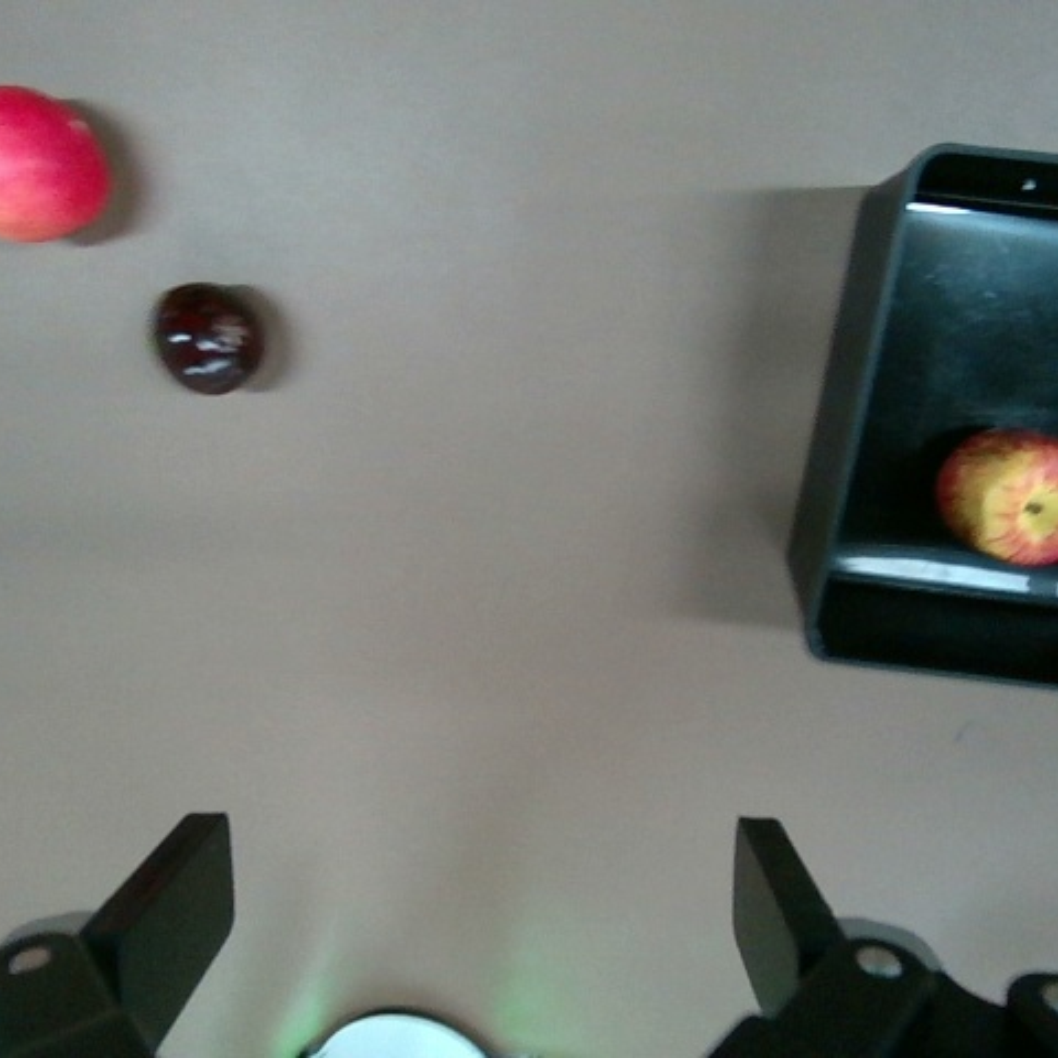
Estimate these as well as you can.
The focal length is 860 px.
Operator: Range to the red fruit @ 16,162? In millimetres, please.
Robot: Somewhere near 419mm.
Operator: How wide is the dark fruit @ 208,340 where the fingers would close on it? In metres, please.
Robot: Around 0.055m across.
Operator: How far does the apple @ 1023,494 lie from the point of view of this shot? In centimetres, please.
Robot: Roughly 42.7cm.
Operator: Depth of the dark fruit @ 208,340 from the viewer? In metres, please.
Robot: About 0.454m from the camera.
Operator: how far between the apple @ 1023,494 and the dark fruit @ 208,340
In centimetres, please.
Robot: The distance is about 42.9cm.
